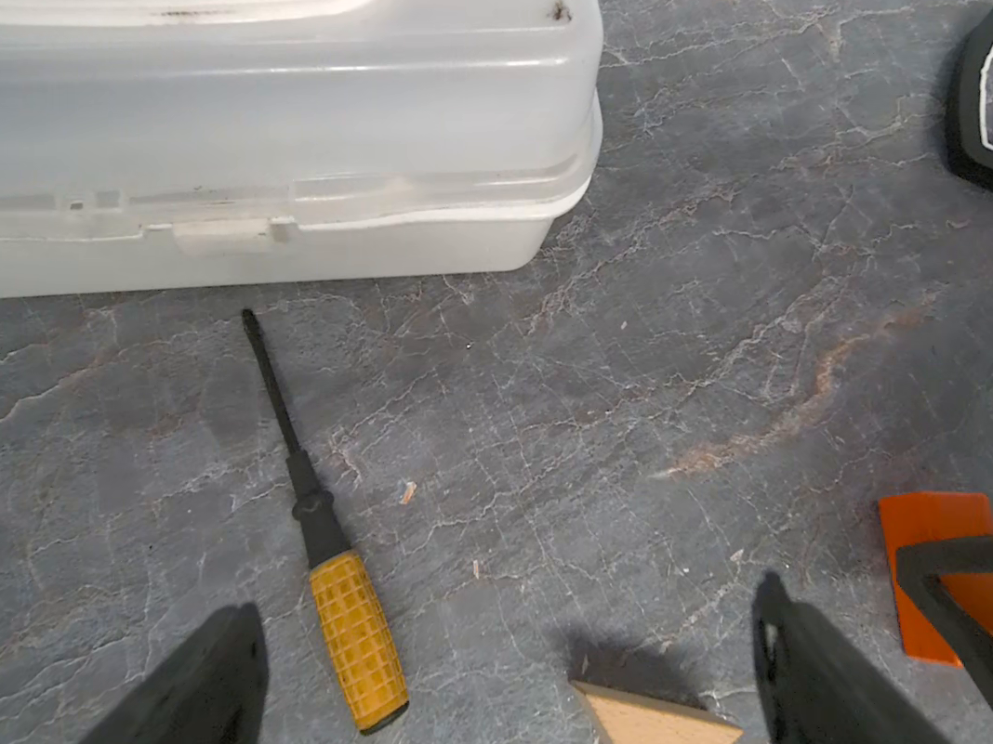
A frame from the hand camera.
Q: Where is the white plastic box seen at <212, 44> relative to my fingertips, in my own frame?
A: 3.1 in left; 2.7 in up; 4.5 in forward.
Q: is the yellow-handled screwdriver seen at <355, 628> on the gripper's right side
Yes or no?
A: No.
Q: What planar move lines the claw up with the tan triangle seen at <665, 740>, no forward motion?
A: 2.2 in right; 5.3 in down.
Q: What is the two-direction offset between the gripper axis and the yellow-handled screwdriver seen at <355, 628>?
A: 2.0 in left; 4.3 in down.
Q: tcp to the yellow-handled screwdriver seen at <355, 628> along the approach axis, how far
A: 3.3 in.
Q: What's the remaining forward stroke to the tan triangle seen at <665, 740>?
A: 2.5 in.
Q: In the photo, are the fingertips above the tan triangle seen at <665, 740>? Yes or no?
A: Yes.
